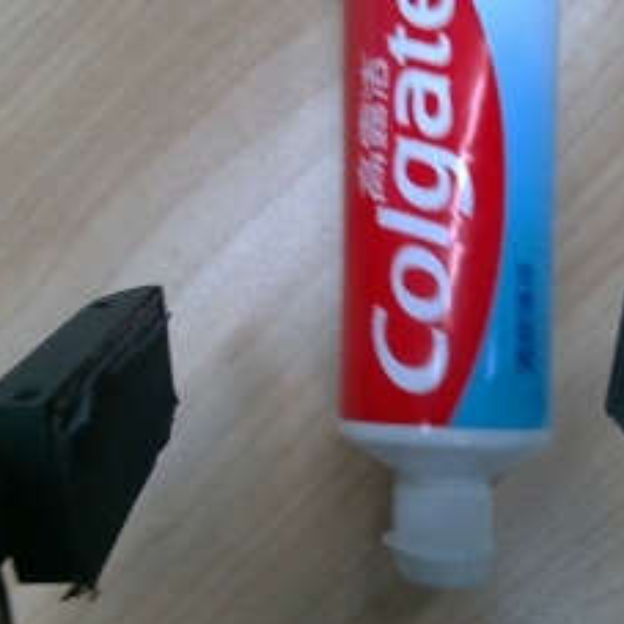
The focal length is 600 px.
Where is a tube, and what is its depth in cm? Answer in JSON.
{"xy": [446, 410], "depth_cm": 9.2}
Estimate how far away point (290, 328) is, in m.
0.130
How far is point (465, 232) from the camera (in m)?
0.094
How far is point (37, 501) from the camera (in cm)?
6.8
